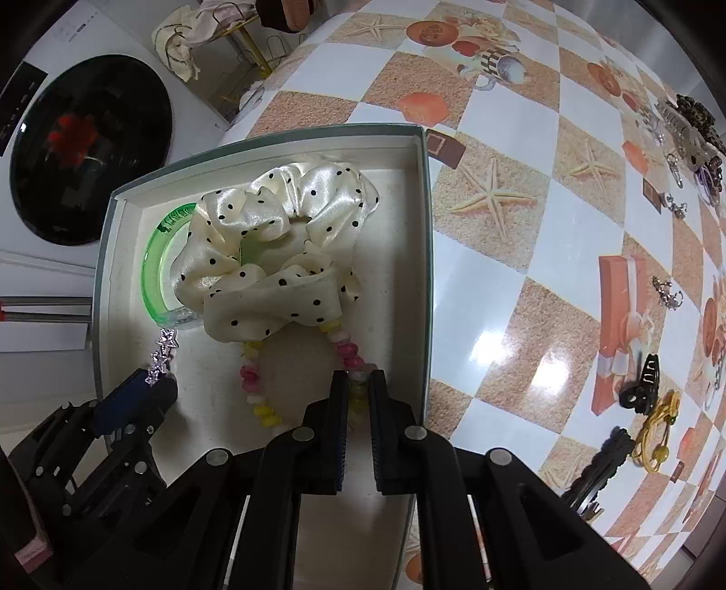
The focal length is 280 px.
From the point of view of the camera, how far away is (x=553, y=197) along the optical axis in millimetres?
120

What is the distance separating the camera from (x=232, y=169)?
13.1cm

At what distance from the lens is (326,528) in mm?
128

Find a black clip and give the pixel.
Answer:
(645, 381)

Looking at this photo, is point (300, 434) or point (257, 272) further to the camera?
point (257, 272)

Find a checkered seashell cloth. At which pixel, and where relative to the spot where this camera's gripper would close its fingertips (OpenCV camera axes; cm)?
(522,227), offset (8.6, -7.9, -0.6)

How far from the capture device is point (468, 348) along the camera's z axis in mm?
126

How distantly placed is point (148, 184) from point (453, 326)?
20.2 centimetres

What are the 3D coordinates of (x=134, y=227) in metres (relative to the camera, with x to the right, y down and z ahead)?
(-0.172, -0.064, 0.160)

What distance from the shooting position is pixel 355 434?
128mm

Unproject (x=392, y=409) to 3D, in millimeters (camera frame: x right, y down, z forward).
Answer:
(13, 35, 94)

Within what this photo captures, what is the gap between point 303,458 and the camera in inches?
2.80

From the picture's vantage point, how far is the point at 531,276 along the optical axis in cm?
12.2

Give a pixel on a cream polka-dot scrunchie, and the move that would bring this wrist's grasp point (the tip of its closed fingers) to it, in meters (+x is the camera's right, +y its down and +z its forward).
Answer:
(272, 245), offset (-0.035, -0.063, -0.019)

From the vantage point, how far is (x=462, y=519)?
0.145 ft

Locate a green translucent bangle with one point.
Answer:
(157, 268)

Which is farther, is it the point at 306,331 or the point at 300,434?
the point at 306,331

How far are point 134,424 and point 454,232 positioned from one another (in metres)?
0.193

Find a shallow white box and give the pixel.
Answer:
[422,254]

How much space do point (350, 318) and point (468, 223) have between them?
7.6cm

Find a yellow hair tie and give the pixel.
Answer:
(658, 431)

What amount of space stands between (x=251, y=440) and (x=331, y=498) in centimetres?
5.5

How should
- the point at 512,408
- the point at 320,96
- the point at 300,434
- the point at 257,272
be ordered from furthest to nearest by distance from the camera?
the point at 320,96
the point at 512,408
the point at 257,272
the point at 300,434
